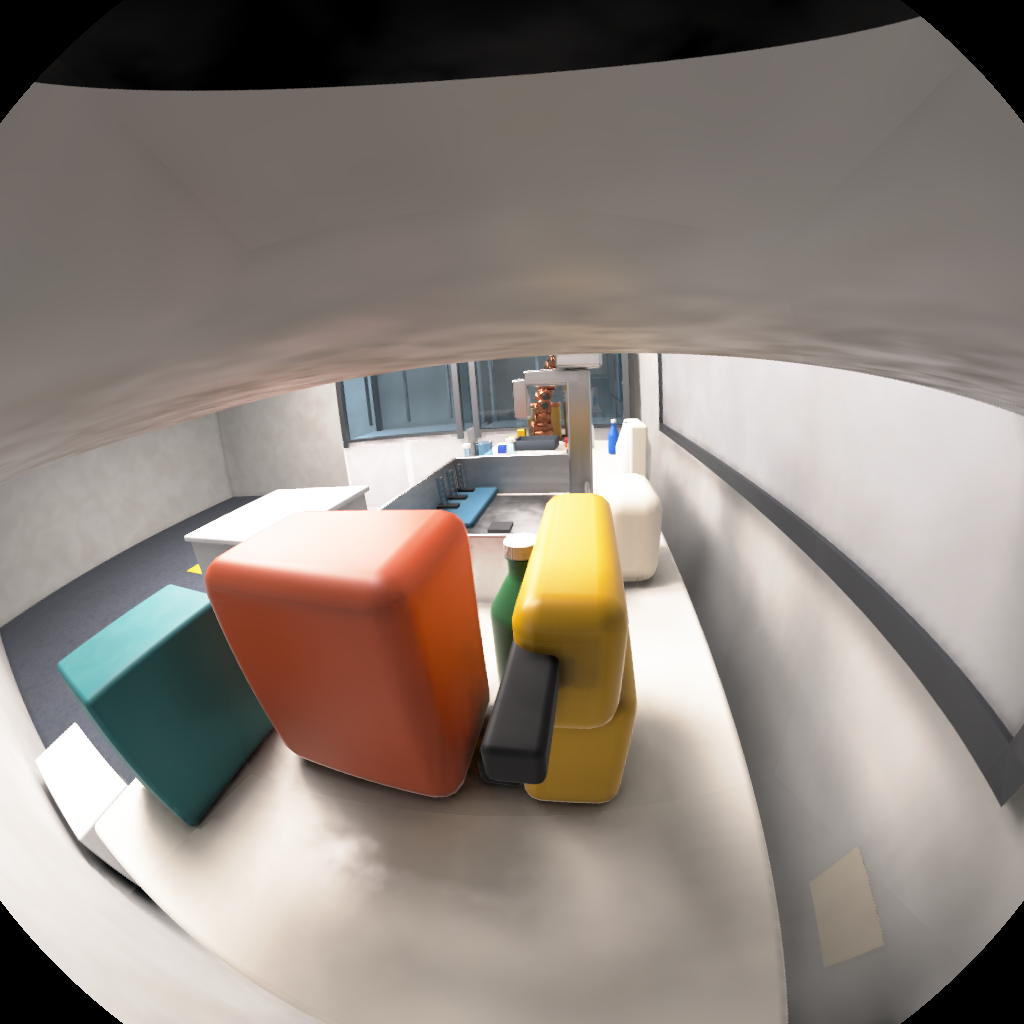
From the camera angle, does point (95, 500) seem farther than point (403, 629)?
Yes

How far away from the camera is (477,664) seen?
398 mm

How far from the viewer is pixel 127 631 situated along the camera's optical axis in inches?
10.59

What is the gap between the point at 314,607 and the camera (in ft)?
0.82

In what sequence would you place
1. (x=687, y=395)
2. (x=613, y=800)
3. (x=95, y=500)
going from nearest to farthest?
(x=613, y=800) → (x=687, y=395) → (x=95, y=500)

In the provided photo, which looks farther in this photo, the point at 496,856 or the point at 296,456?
the point at 296,456

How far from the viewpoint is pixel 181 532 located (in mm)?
4222

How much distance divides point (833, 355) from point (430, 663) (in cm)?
31.1

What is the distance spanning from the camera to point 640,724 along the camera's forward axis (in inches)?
16.28

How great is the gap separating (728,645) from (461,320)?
1469mm

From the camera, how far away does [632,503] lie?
0.67 meters

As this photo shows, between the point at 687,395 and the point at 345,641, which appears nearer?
the point at 345,641

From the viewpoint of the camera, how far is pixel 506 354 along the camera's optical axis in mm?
185

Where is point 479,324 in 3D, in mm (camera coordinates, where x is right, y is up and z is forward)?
(-7, 43, 82)

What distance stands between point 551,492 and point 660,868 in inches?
47.20

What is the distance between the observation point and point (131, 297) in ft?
0.06

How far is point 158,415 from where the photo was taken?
5.20 inches

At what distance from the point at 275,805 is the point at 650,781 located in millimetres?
426

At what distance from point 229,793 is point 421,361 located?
52.7 cm

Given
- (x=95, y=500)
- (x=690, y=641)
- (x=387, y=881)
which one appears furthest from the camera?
(x=95, y=500)

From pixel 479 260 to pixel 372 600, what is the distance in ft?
0.79

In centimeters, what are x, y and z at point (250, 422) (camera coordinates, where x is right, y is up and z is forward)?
(-439.3, 150.3, 536.8)

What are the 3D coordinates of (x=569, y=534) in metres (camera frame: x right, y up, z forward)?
(0.044, -0.017, 0.293)
